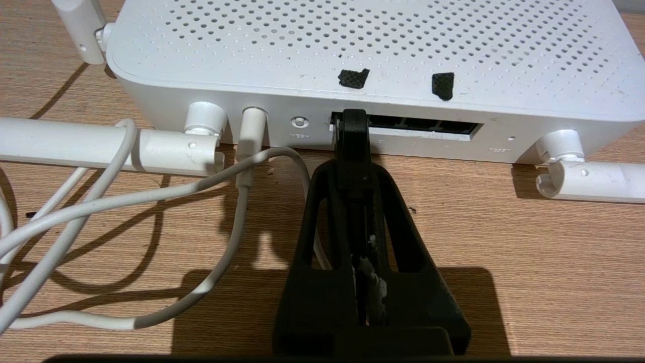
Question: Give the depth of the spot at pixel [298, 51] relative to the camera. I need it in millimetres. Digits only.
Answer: 110

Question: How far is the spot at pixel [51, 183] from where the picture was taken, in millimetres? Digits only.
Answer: 119

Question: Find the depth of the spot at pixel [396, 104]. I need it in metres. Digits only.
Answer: 0.106

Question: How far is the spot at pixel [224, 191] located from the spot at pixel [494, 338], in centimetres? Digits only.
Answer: 10.5

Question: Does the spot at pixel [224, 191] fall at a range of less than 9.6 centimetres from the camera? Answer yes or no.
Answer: no

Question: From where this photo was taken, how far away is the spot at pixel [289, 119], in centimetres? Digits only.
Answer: 11.5

